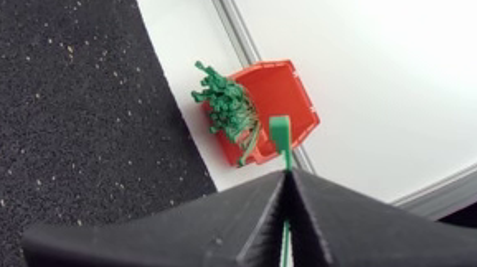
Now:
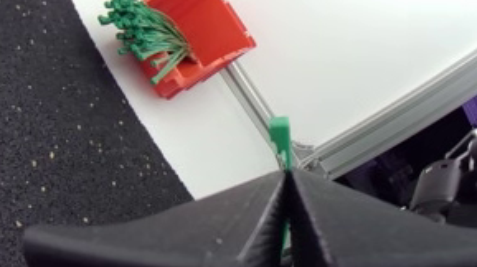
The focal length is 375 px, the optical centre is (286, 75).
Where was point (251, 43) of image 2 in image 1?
[316, 119]
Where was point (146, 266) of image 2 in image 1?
on the gripper
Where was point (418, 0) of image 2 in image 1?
[470, 93]
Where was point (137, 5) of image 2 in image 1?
[230, 85]
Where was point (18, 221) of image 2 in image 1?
out of view
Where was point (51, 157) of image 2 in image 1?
hidden
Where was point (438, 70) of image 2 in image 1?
out of view
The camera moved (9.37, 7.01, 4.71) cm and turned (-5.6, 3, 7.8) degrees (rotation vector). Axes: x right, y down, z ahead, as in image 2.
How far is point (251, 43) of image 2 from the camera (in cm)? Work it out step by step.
Match in image 1: (316, 119)
Lens distortion: small
Without the rotation = (316, 119) rotated by (5.6, -3, -7.8) degrees = (299, 79)
Parallax in x = 299 - 251 = 48 px
Pixels from centre = 299 - 286 = 13 px
Depth = (focal length · move right - pixels from centre · move ahead) / parallax = (375 · 9.37 - 13 · 4.71) / 48 = (3513.75 - 61.23) / 48 = 3452.52 / 48 = 71.9 cm
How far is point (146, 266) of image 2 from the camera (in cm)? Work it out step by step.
Match in image 1: it moves with the camera, so can't triangulate
Depth ≈ 3.7 cm
